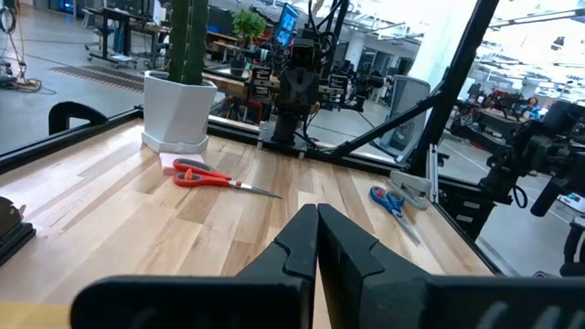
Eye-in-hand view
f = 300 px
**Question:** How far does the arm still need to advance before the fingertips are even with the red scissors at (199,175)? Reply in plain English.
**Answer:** Ignoring sideways offset, the red scissors at (199,175) is ahead of the fingertips along the gripper's axis by 38 cm.

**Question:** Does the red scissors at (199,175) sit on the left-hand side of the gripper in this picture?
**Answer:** yes

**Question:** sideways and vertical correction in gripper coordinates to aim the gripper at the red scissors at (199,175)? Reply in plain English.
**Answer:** In gripper coordinates, pointing the fingers straight at the red scissors at (199,175) calls for a shift of 18 cm left and 13 cm down.

